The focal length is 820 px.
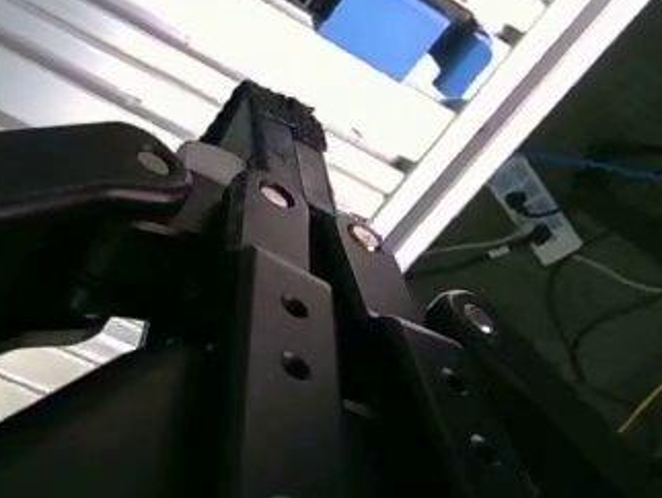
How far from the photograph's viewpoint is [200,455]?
0.08 m

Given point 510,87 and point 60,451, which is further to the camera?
point 510,87

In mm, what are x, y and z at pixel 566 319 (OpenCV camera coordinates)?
(432, 128, 1610)

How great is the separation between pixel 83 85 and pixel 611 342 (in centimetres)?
145.9

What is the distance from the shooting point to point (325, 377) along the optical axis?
8.9 centimetres

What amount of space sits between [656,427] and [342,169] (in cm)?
159.2

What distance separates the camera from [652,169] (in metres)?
1.38

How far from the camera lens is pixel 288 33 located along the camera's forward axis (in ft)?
1.20

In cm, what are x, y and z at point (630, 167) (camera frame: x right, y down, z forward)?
(47.6, -13.4, 137.9)

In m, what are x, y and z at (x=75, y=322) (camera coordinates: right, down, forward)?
(-0.035, 0.010, 0.108)

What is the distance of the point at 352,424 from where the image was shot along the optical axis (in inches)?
3.82

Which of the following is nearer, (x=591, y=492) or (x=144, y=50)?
(x=591, y=492)

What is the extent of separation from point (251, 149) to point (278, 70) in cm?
23.8

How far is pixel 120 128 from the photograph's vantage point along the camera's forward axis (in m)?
0.12

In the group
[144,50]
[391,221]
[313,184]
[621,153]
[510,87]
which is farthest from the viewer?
[621,153]

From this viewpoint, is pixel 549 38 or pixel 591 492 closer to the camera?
pixel 591 492

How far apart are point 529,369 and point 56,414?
71 millimetres

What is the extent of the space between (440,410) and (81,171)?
0.172 feet

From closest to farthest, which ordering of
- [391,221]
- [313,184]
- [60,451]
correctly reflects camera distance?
[60,451] < [313,184] < [391,221]

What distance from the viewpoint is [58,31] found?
351mm

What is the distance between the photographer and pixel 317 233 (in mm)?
133

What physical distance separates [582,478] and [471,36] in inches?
4.78

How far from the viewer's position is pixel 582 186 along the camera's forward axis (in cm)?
141.1
